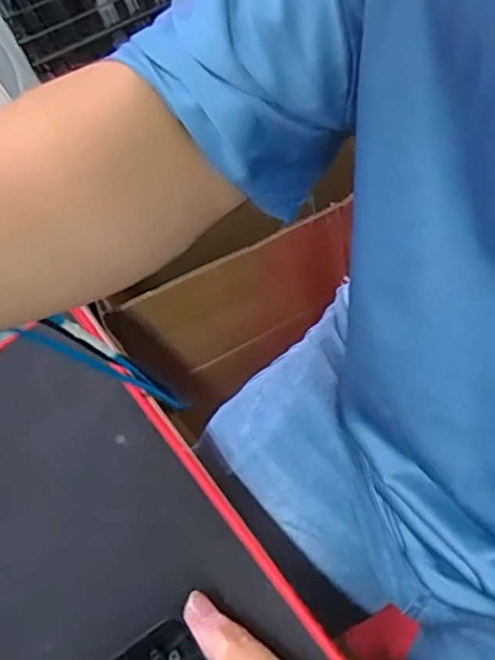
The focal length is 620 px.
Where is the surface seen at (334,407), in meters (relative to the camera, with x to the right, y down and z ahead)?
(0.072, 0.060, 0.501)

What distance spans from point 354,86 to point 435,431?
21.5 cm

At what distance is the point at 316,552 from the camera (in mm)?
494

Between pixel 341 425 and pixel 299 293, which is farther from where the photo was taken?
pixel 299 293

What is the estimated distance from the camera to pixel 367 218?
1.014ft

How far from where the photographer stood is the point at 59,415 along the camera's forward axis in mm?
426

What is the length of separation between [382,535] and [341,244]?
385 mm

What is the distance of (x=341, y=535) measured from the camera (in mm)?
491

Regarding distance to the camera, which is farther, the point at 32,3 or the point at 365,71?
the point at 32,3

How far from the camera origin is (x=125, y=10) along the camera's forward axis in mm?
830

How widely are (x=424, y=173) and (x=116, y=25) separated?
2.296 feet

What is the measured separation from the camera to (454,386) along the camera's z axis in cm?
35.8

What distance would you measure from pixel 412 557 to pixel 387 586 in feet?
0.192

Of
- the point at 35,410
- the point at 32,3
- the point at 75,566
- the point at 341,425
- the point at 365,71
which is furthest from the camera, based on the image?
the point at 32,3

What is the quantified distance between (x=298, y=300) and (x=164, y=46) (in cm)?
51.4

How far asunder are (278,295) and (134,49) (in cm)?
47.8

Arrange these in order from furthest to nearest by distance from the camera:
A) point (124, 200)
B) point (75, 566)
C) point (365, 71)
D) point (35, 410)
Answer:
point (35, 410)
point (75, 566)
point (124, 200)
point (365, 71)

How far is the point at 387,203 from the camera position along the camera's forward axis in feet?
0.979

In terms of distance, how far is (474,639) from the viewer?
459mm

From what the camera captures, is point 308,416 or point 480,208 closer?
point 480,208

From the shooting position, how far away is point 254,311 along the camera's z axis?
77.2cm

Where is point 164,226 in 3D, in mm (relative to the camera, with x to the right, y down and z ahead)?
(-41, -54, 323)

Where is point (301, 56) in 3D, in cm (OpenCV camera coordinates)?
(2.5, -12.2, 26.6)
